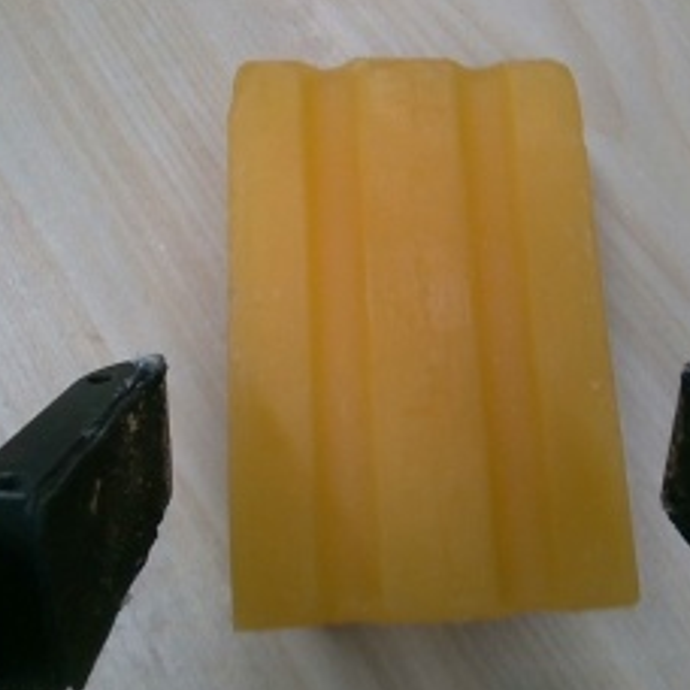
**Question:** Measure the width of the orange soap bar from the image. Roughly is fine. Spell it out.
**Answer:** Seven centimetres

**Question:** I'd like the real length of the orange soap bar, please. Roughly is fine. Spell it out.
**Answer:** Eleven centimetres

**Question:** What's the distance to the orange soap bar from the camera position? Roughly is fine. Spell it out.
**Answer:** Twelve centimetres

